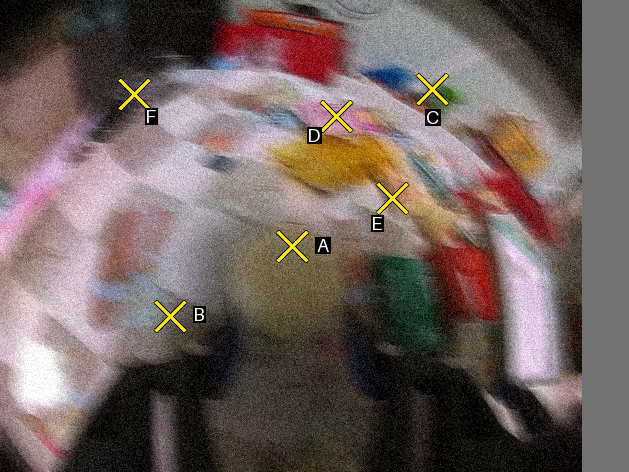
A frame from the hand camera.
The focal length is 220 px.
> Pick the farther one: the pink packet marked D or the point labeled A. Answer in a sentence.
The pink packet marked D lies farther out.
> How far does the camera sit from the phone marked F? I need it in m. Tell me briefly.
Maybe 0.17 m.
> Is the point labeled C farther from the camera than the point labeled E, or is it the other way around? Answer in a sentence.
I'd go with the point labeled C.
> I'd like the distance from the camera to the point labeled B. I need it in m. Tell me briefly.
Maybe 0.12 m.
